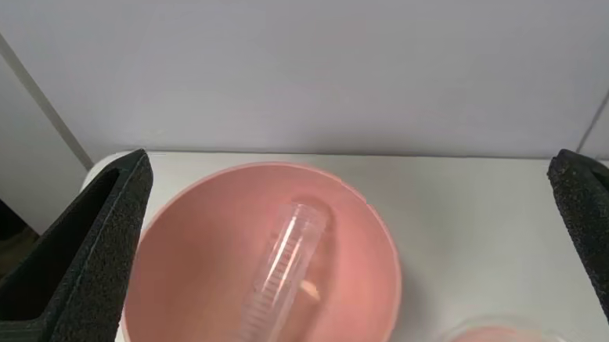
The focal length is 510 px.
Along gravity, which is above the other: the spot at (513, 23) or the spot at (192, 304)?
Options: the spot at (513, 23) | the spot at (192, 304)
the spot at (513, 23)
